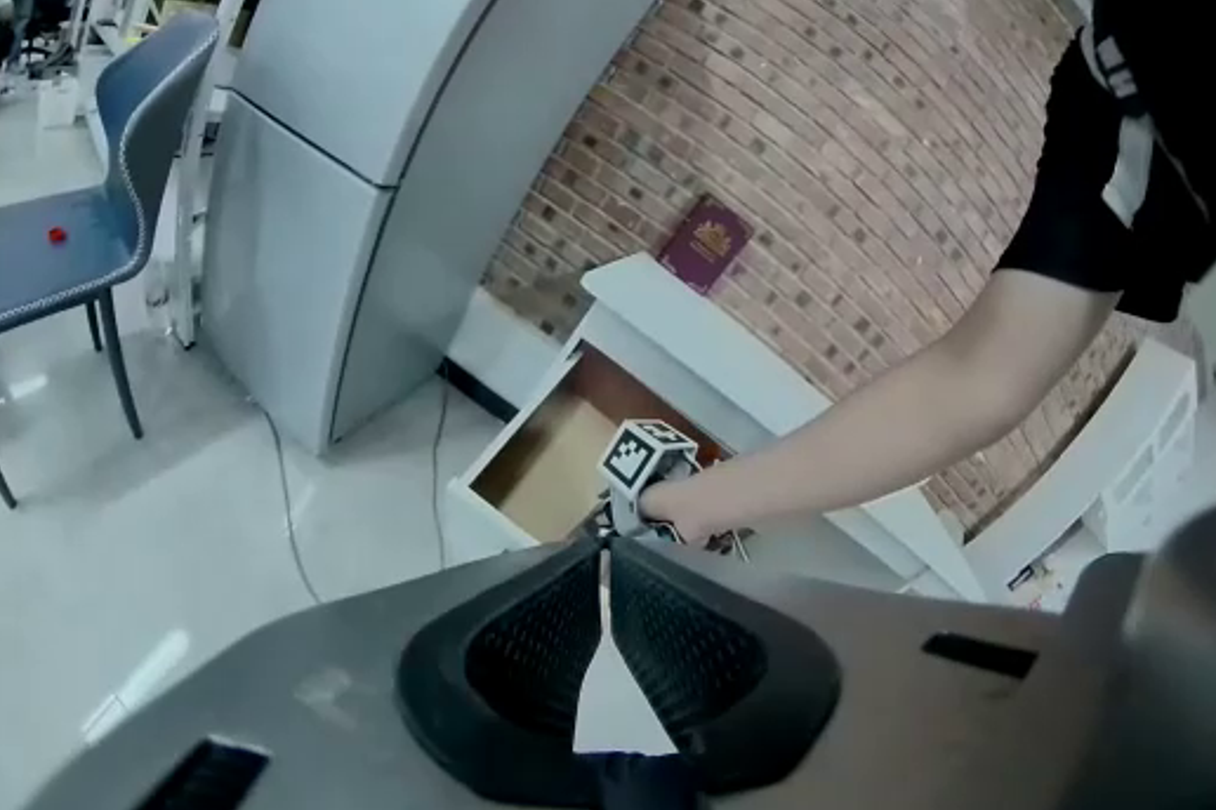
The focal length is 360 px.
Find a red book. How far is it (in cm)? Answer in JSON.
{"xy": [712, 243], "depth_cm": 85.6}
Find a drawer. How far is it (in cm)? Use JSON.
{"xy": [540, 450], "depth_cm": 53.7}
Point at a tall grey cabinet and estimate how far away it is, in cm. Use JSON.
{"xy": [401, 74], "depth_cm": 34.9}
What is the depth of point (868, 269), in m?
0.821
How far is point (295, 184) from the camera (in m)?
0.437
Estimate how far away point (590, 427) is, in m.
0.596
